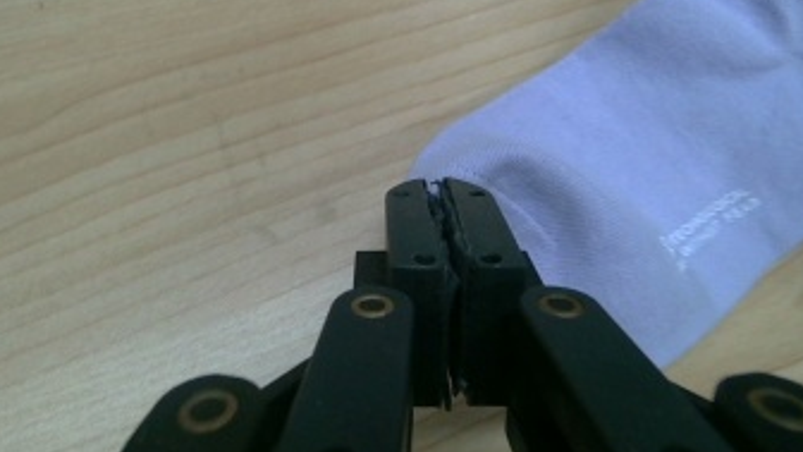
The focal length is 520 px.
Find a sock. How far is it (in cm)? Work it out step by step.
Location: (687, 147)
Opposite edges: (620, 18), (799, 242)
Size in the image = √((799 - 620)² + (242 - 18)²) = 287 px
Real size ≈ 8.4 cm
Depth = focal length · real size / size in the image = 520 · 8.4 / 287 = 15.2 cm
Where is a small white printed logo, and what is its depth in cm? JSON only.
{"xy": [732, 206], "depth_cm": 14.1}
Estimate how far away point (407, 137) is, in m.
0.152
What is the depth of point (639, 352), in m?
0.061
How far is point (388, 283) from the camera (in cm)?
8.0
